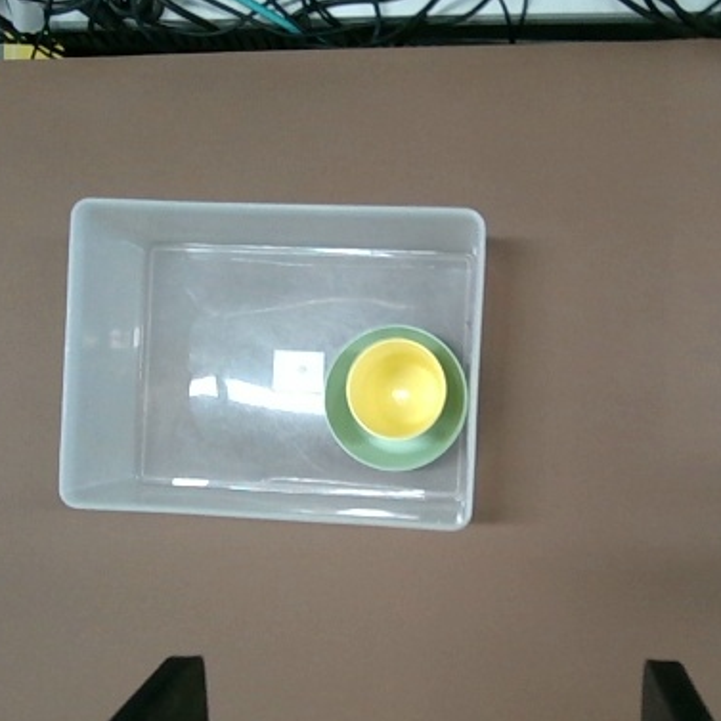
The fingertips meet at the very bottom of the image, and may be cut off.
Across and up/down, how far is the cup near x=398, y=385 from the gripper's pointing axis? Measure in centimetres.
left 4.7 centimetres, up 5.6 centimetres
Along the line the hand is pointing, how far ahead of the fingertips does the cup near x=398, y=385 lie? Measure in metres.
0.426 metres
